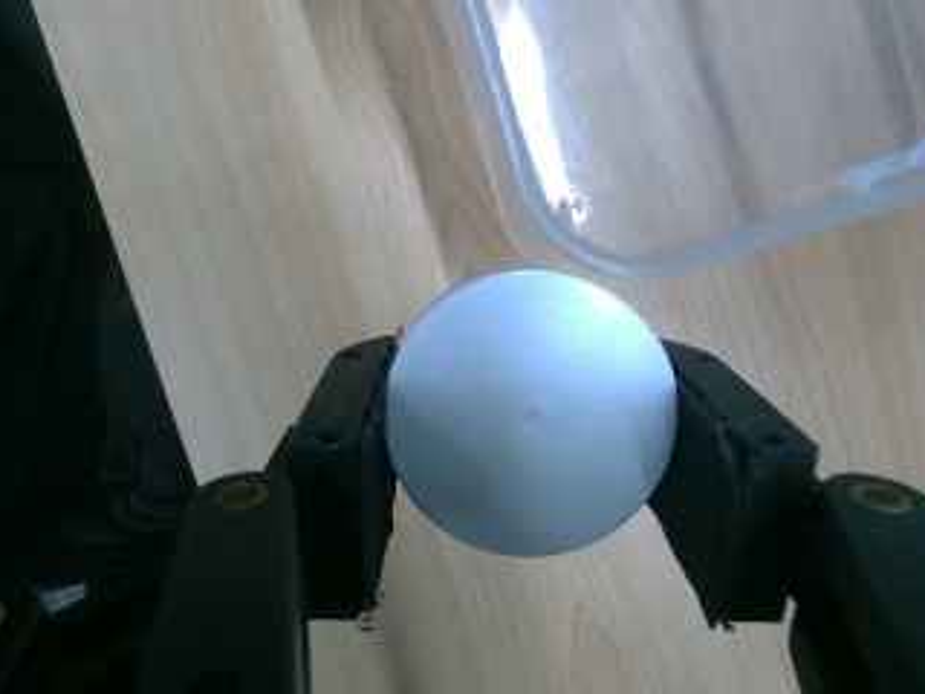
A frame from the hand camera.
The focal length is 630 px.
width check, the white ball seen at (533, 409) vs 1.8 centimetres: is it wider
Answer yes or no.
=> yes
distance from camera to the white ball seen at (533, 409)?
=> 8.5 centimetres
